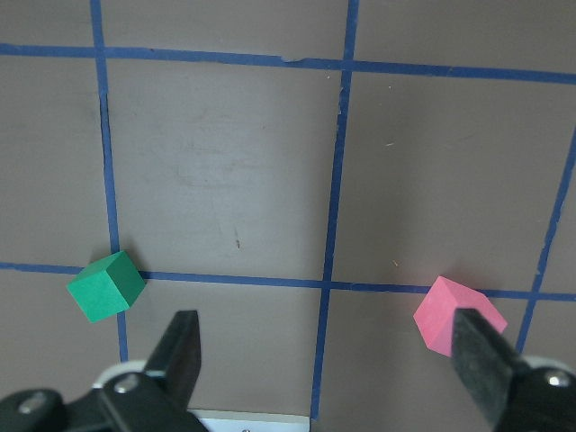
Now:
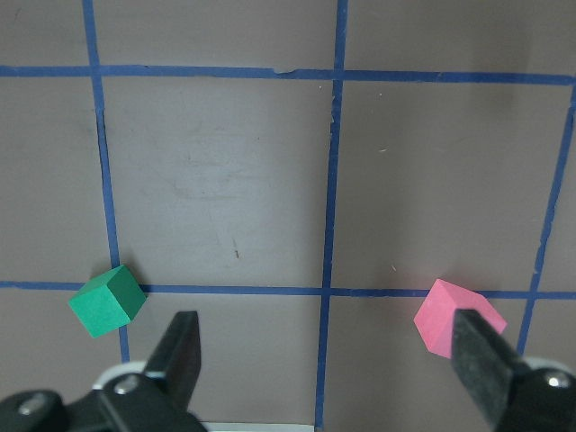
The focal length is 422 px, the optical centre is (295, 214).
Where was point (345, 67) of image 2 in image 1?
[354, 58]
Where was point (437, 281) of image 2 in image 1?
[439, 278]
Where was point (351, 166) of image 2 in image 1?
[357, 159]
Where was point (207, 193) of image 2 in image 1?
[210, 182]
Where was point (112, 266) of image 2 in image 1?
[112, 252]
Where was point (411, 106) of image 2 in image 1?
[420, 100]
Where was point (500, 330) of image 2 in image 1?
[501, 330]
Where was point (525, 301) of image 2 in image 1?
[526, 301]
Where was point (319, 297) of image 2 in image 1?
[319, 290]
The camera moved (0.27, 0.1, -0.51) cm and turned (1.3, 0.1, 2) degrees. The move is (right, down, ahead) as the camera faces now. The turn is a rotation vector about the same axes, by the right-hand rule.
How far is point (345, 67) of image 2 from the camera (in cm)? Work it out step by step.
Match in image 1: (354, 58)
Lens distortion: small
Corrected for the turn = (354, 58) rotated by (-1.3, -0.1, -2) degrees = (348, 67)
Parallax in x = 348 − 345 = 3 px, too small to triangulate
Estimated depth ≈ 41.1 cm
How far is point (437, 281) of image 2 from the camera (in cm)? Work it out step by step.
Match in image 1: (439, 278)
Lens distortion: small
Corrected for the turn = (439, 278) rotated by (-1.3, -0.1, -2) degrees = (441, 283)
Parallax in x = 441 − 437 = 4 px, too small to triangulate
Estimated depth ≈ 47.7 cm
